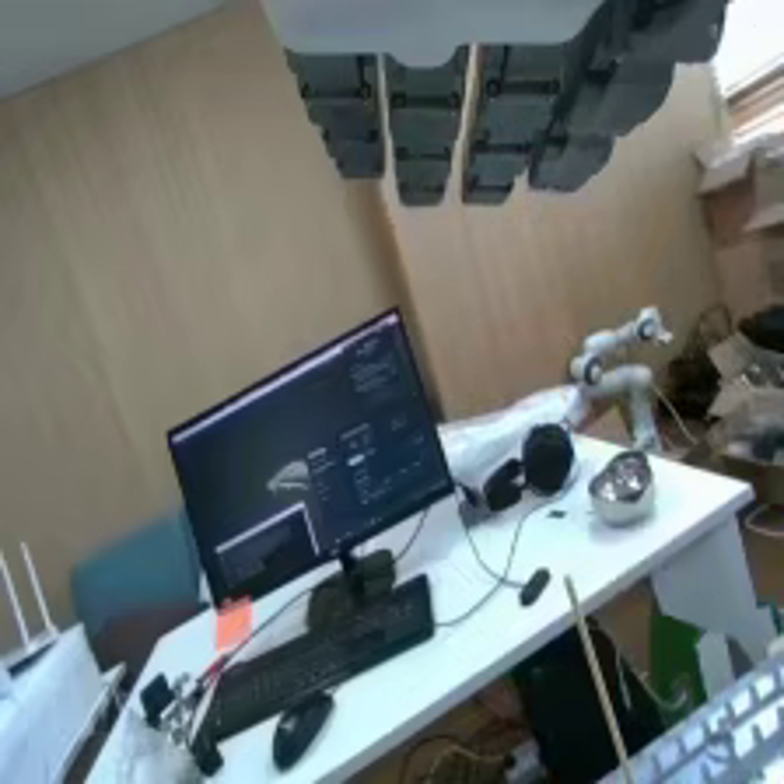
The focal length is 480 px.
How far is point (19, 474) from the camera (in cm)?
252.2
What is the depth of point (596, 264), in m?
2.783
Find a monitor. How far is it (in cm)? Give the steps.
Location: (278, 481)
Edge pixels: (194, 527), (424, 400)
Apparent span = √((424 - 194)² + (527 - 400)²) = 263 px
Physical span ≈ 52.7 cm
Distance from the camera = focal length × physical span / apparent span = 480 × 52.7 / 263 = 96.2 cm
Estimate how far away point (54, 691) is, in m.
1.029
